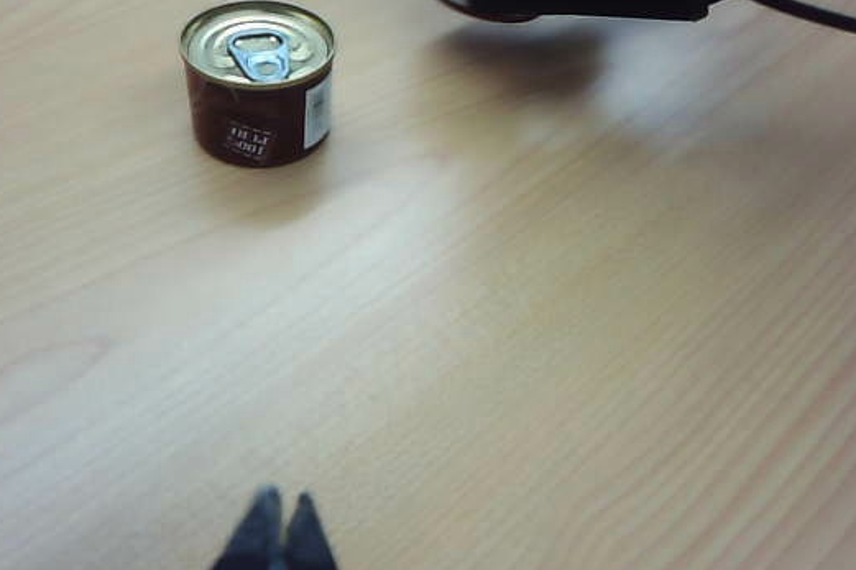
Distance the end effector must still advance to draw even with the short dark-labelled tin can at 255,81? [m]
0.175 m

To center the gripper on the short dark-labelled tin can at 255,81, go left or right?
left

